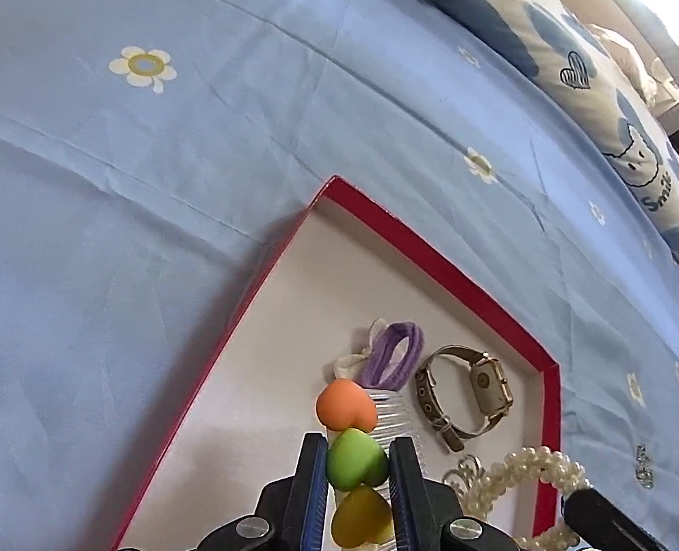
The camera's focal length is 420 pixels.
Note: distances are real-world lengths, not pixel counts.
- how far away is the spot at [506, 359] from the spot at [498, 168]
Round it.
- 24 centimeters
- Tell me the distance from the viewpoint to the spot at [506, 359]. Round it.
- 28 centimeters
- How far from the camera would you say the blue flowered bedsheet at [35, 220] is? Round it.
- 15 centimeters
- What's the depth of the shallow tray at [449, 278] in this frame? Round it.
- 27 centimeters
